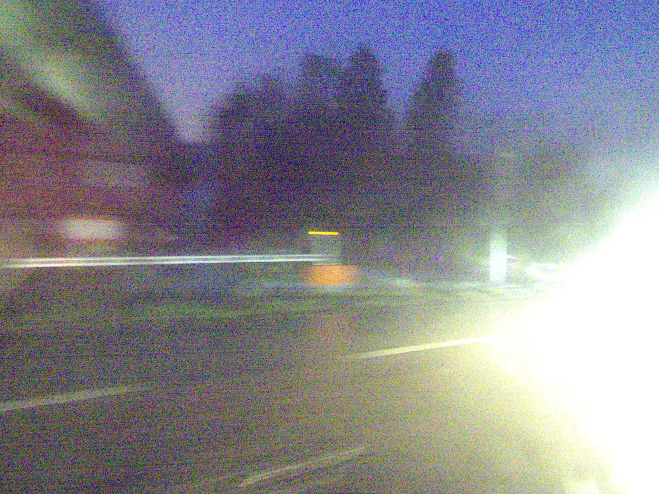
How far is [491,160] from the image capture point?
1527 centimetres

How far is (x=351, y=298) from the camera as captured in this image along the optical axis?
1082 centimetres

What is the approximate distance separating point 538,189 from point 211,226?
24331 mm

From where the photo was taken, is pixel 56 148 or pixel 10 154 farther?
pixel 56 148

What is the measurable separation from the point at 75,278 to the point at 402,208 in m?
13.0

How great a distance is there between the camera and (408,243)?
18.3 meters

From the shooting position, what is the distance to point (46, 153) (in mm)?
18338

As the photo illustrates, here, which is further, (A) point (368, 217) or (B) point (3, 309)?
(A) point (368, 217)

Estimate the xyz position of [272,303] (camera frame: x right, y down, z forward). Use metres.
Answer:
(-1.37, 1.32, 9.84)

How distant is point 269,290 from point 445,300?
5144 mm

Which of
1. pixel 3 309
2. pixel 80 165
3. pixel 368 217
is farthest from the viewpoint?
pixel 80 165

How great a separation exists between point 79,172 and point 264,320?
14009 millimetres

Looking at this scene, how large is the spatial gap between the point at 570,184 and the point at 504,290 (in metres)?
17.7

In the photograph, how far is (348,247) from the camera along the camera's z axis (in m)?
16.7

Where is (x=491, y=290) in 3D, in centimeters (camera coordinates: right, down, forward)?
(550, 142, 1351)

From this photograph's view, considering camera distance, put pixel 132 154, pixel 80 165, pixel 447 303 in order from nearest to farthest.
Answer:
1. pixel 447 303
2. pixel 80 165
3. pixel 132 154

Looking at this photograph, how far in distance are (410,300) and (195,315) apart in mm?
5785

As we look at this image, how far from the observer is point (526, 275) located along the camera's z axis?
63.5 ft

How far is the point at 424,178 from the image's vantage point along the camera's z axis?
77.9 feet

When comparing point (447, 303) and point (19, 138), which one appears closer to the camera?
point (447, 303)

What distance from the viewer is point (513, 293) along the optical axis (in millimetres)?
13434

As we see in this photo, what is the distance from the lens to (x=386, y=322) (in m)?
7.87

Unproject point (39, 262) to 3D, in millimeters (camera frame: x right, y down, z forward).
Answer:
(-5711, 302, 8227)
